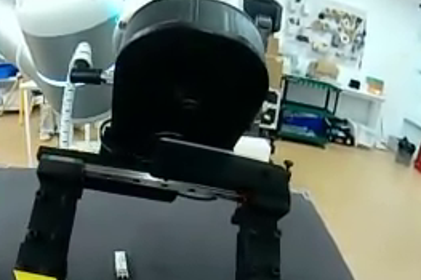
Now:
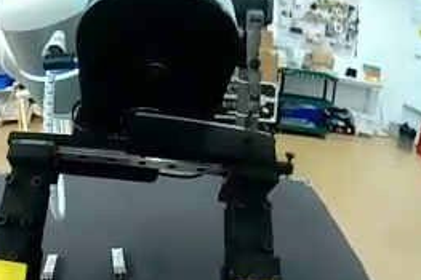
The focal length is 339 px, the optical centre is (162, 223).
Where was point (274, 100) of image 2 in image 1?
[276, 106]
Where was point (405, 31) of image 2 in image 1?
[411, 46]
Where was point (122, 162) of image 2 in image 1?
[145, 183]
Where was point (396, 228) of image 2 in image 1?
[389, 242]
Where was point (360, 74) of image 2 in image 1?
[363, 86]
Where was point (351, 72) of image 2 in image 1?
[354, 84]
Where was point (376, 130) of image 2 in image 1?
[376, 143]
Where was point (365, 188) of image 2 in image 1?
[361, 200]
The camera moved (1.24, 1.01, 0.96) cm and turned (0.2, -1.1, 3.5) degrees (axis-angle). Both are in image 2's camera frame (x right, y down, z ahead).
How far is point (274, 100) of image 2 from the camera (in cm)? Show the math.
Same point in image 1: (276, 106)
Lens distortion: too large to triangulate
Estimated depth: about 311.8 cm
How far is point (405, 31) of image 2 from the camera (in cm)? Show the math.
Same point in image 1: (411, 46)
Lens distortion: too large to triangulate
Estimated depth: about 308.2 cm
